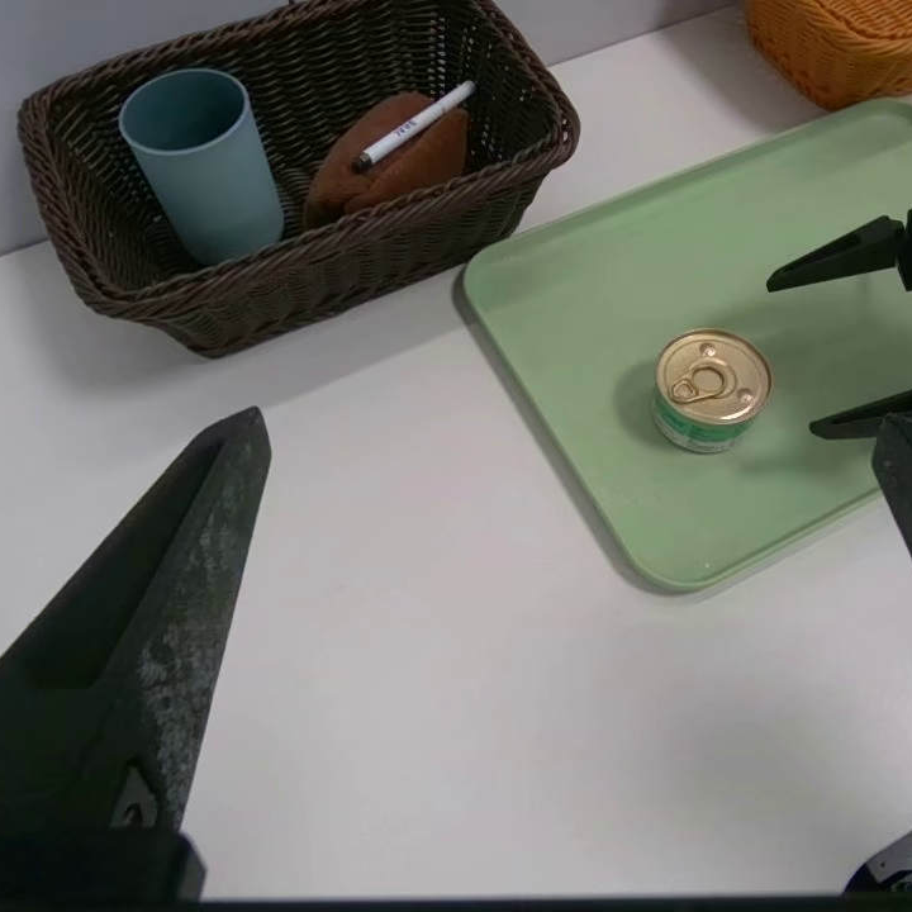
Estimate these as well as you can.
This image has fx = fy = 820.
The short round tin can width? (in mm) 63
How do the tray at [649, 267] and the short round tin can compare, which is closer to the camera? short round tin can
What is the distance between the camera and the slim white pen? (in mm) 530
